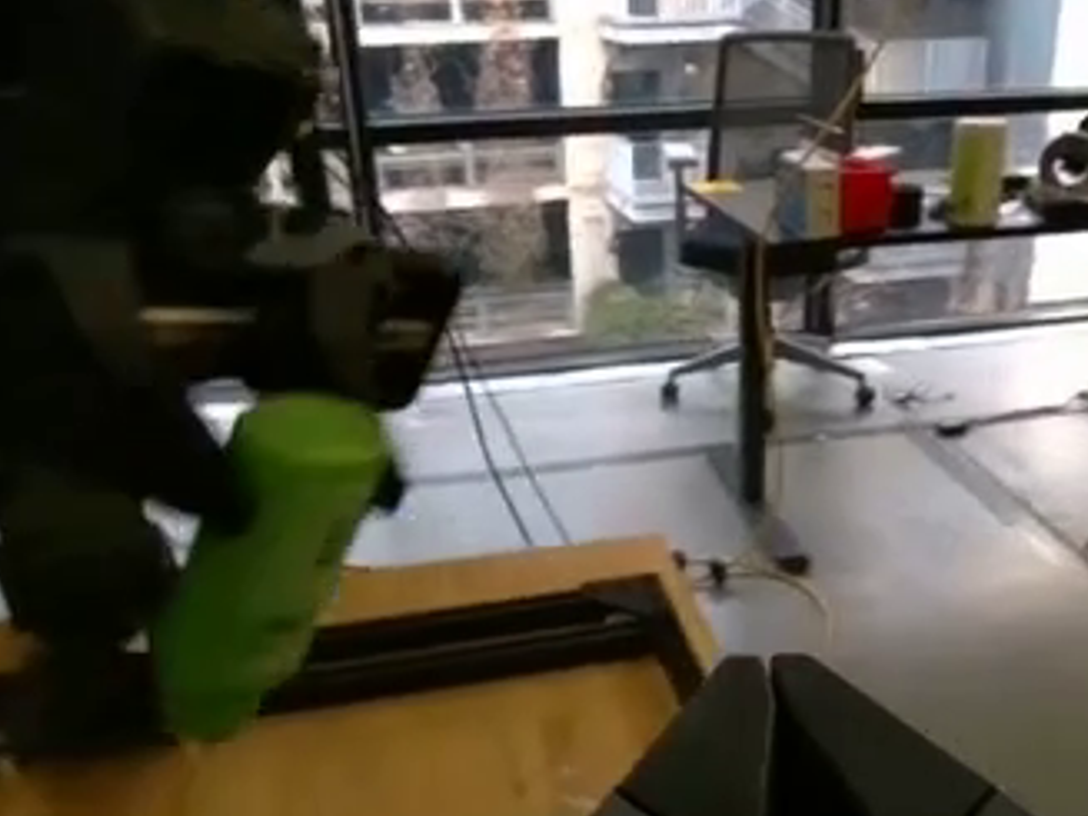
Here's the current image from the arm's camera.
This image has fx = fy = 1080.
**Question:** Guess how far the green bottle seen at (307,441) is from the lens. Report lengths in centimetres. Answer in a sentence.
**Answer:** The green bottle seen at (307,441) is at a depth of 25.5 centimetres.

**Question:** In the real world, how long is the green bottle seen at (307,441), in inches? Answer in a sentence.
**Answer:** Judging from the image, the green bottle seen at (307,441) is about 3.9 inches long.

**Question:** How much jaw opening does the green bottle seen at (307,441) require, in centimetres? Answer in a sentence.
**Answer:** The green bottle seen at (307,441) has a width of 3.5 centimetres.

